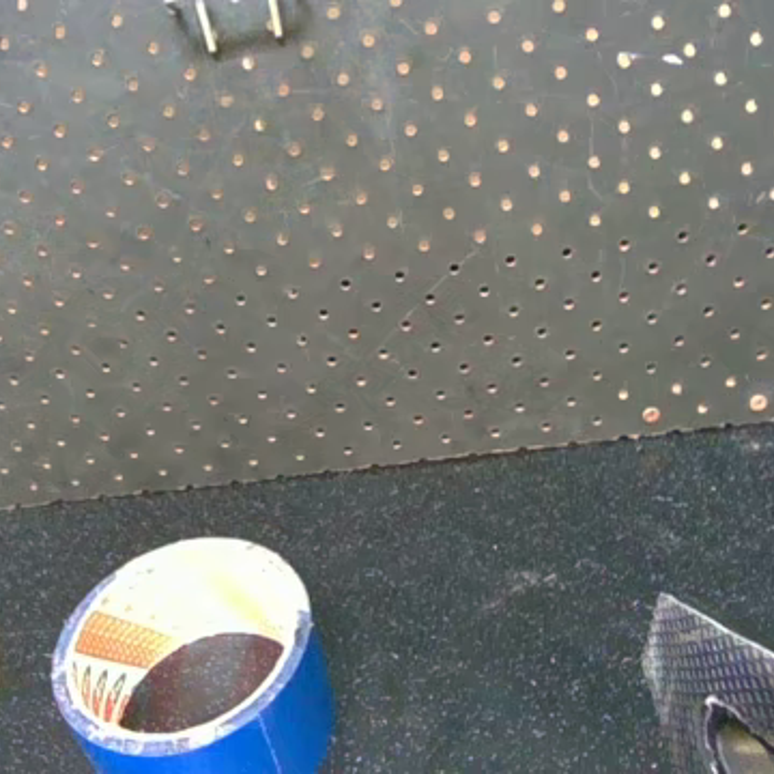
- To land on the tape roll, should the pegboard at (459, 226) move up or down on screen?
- Down.
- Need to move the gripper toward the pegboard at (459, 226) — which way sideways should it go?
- Right.
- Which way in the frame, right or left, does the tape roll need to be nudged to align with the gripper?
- Right.
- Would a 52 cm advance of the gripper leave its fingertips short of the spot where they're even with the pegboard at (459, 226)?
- No.
